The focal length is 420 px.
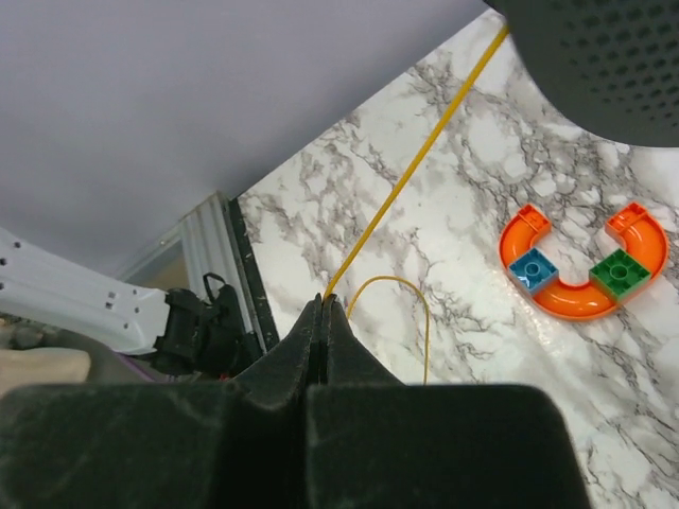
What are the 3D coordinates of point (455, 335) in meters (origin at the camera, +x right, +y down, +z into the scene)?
(0.117, 0.081, 0.428)

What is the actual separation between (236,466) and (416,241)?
0.466 metres

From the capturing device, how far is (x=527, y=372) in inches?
15.06

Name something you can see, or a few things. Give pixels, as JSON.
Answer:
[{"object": "cable", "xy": [412, 170]}, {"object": "spool", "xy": [605, 53]}]

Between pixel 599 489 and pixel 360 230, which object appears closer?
pixel 599 489

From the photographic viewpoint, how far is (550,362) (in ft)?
1.237

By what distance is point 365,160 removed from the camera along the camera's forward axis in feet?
1.922

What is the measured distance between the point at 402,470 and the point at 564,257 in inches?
17.07

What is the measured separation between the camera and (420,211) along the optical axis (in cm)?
50.8

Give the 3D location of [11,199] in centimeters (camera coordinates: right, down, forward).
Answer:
(-48.1, -8.3, 59.7)

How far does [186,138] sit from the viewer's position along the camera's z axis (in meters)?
0.621

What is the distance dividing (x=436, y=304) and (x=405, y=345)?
5.5 centimetres

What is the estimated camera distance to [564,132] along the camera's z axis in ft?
1.505

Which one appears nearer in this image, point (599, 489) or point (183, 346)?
point (599, 489)

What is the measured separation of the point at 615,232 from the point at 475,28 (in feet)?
1.219

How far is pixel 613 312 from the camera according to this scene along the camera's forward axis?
1.209 ft

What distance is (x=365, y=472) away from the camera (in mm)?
30

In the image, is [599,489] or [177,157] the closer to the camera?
[599,489]
